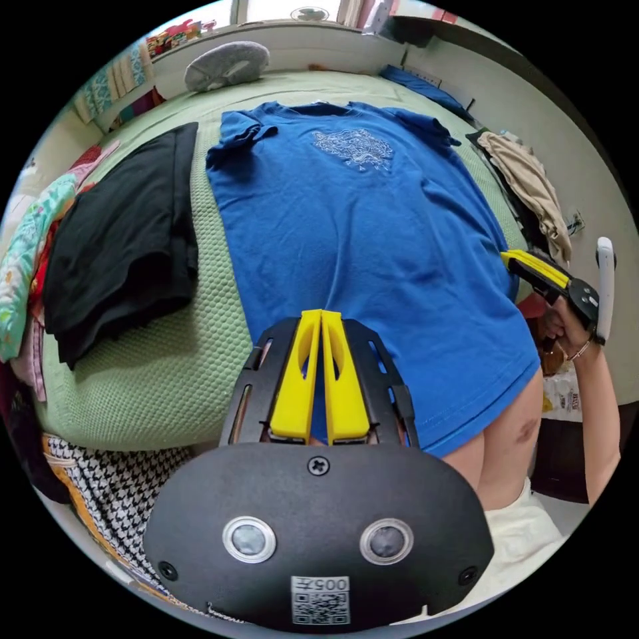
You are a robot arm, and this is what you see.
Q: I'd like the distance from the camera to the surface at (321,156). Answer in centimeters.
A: 22.3 centimeters from the camera.
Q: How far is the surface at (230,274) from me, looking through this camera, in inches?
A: About 7.5 inches.
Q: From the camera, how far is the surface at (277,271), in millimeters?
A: 195 millimeters or so.
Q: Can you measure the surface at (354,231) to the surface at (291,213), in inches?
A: Around 3.1 inches.
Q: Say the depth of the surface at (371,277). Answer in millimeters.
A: It's about 204 millimeters away.
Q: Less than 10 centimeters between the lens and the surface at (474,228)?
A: no
